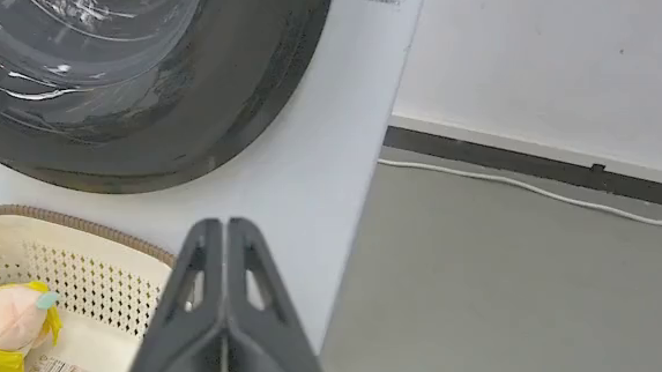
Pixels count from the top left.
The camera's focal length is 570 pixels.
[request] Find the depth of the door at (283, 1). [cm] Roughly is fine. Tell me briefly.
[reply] Relative to the camera, the door at (283, 1) sits at a depth of 40 cm.
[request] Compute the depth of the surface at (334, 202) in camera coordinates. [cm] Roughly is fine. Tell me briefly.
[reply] The depth of the surface at (334, 202) is 54 cm.
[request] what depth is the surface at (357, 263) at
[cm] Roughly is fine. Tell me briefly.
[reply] The estimated depth of the surface at (357, 263) from the camera is 87 cm.
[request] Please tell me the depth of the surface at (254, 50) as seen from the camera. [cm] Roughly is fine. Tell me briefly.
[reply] In this image, the depth of the surface at (254, 50) is roughly 42 cm.
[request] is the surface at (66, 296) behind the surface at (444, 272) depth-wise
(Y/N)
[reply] N
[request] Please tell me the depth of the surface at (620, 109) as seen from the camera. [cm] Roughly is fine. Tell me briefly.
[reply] The surface at (620, 109) is at a depth of 103 cm.
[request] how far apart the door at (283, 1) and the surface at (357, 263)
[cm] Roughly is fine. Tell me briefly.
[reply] Between the door at (283, 1) and the surface at (357, 263), the distance is 53 cm.
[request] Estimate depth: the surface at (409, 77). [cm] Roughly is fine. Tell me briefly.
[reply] The surface at (409, 77) sits 105 cm from the camera.
